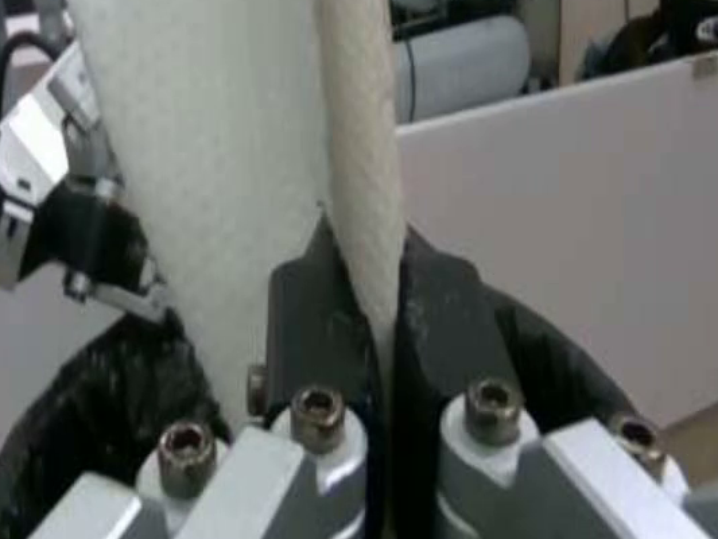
Question: Of the point at (566, 139) and the slipper at (233, 35), which sits deeper in the scene?
Answer: The point at (566, 139)

Question: Next: the point at (169, 33) or the point at (678, 169), which is closer to the camera?
Answer: The point at (169, 33)

Question: Depth of the point at (581, 259) from the viewer? Roughly is fine.
Answer: 85 cm

Question: For this image, determine the depth of the point at (645, 252). Roughly is fine.
Answer: 90 cm

Question: Kindly provide the distance between the point at (613, 183) and the slipper at (233, 35). Roughly is fine.
Answer: 78 cm

Question: I'm wondering how far the point at (573, 161) is from the point at (169, 33). Roughly is fine.
Answer: 73 cm

Question: How far into the scene is the point at (573, 161), counting from the camera? Roughly is fine.
Answer: 80 cm

